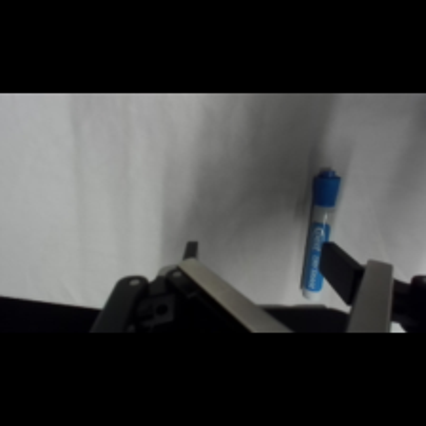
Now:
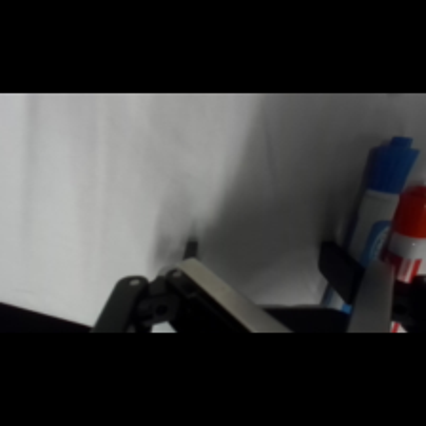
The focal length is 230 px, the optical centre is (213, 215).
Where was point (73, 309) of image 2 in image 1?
hidden
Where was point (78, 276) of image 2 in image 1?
hidden
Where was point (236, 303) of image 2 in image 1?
on the gripper
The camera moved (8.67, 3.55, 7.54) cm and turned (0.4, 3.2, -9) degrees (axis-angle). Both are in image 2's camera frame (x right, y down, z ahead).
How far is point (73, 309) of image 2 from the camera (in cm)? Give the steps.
Same point in image 1: hidden, so can't triangulate
Depth by eye ≈ 18.1 cm
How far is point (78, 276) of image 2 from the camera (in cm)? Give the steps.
Same point in image 1: hidden, so can't triangulate
Depth by eye ≈ 17.1 cm
